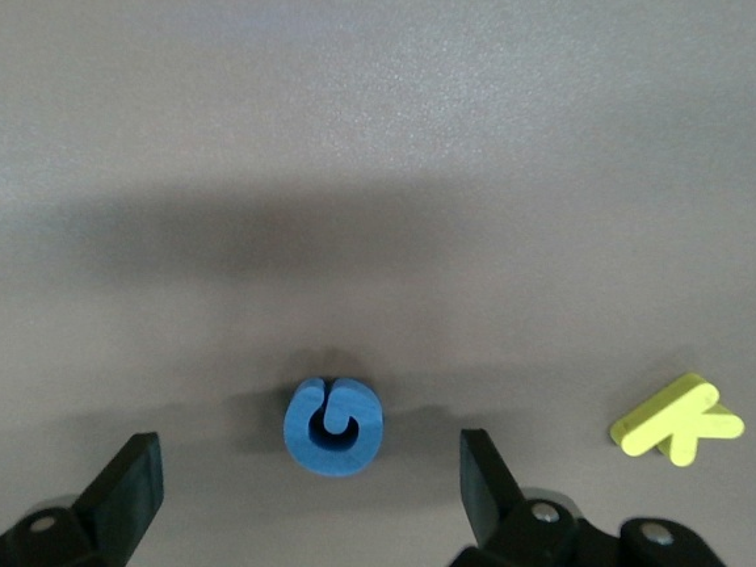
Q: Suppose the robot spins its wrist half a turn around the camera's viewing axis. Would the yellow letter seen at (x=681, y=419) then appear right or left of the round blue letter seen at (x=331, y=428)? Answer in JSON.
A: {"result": "left"}
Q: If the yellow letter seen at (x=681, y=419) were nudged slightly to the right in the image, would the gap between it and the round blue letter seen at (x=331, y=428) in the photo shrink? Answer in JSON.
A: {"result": "no"}
